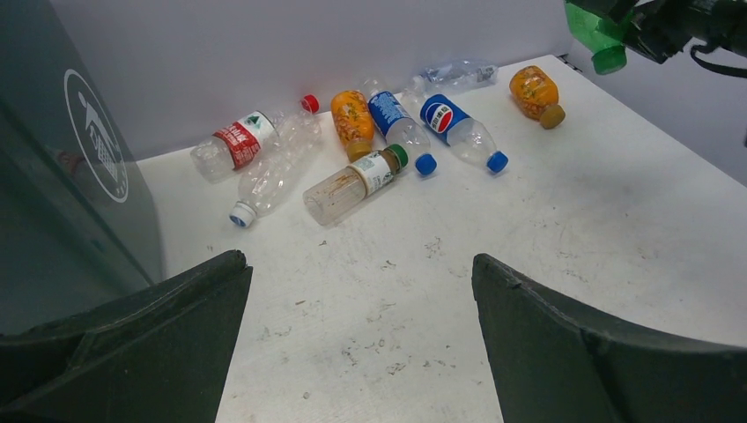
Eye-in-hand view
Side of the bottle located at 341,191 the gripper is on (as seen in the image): right
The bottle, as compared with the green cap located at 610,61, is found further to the left in the image.
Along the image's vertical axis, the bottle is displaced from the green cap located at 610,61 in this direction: down.
